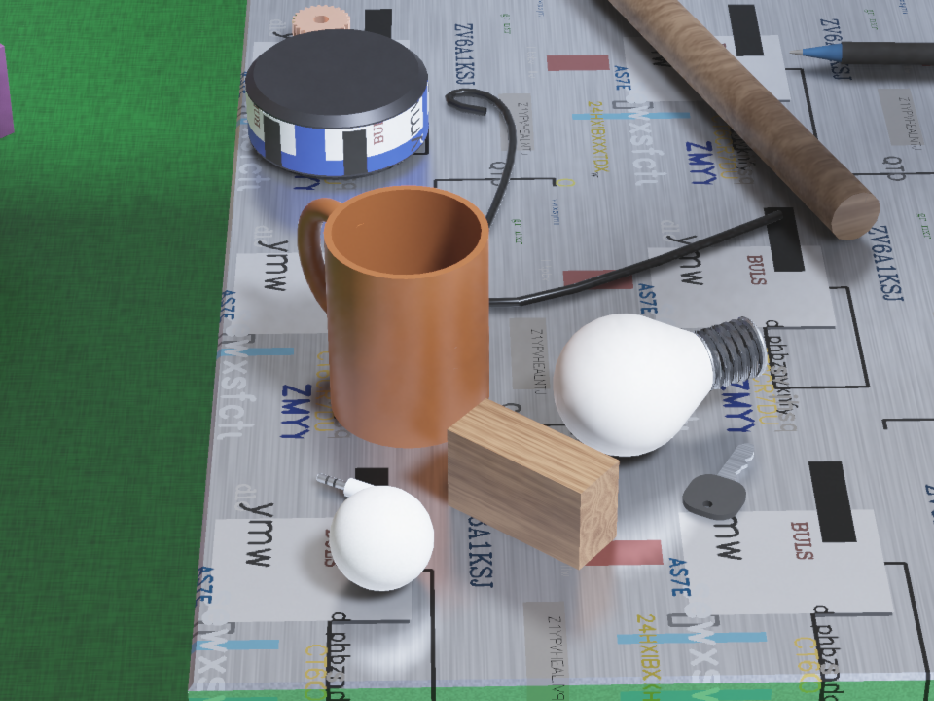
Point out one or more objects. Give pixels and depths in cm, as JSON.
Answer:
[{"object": "mug", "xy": [401, 323], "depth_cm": 114.4}, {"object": "bulb", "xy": [647, 378], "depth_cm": 114.0}]

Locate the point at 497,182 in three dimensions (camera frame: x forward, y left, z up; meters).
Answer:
(1.337, -0.014, 0.077)

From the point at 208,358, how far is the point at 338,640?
1.207m

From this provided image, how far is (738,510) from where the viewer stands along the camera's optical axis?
3.767 ft

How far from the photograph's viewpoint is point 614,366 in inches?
44.89

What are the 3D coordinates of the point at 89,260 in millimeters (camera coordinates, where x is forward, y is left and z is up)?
(2390, 311, 74)

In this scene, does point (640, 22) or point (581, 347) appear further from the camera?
point (640, 22)

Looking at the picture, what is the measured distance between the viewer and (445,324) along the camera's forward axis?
1148 millimetres

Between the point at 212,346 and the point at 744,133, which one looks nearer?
the point at 744,133

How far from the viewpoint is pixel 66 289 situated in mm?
2357

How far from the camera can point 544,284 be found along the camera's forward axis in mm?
1272

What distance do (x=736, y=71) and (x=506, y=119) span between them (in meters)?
0.110

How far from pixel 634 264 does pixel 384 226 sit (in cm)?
13.9

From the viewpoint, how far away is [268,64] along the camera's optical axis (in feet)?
4.442

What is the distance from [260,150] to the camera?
53.04 inches

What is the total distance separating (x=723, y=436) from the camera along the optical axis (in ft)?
3.892

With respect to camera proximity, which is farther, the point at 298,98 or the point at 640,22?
the point at 640,22

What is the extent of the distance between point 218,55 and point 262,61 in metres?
1.306
